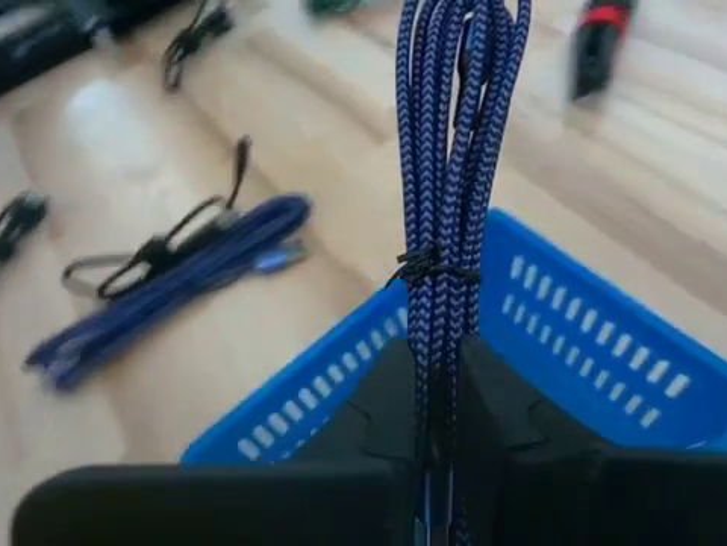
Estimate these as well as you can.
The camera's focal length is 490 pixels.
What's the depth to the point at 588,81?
I'd say 291 millimetres.
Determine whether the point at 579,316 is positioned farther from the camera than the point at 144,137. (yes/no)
no
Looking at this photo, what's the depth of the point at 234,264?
Close to 277 millimetres.
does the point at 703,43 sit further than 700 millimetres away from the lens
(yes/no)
no
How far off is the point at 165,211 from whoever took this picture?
Estimated at 326 millimetres.
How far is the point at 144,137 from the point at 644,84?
Around 351 millimetres, point to point.
